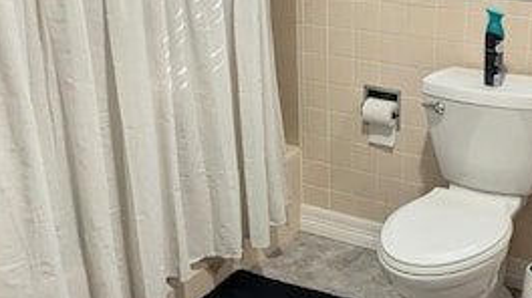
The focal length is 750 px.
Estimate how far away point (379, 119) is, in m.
2.60
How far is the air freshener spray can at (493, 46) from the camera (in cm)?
218.9
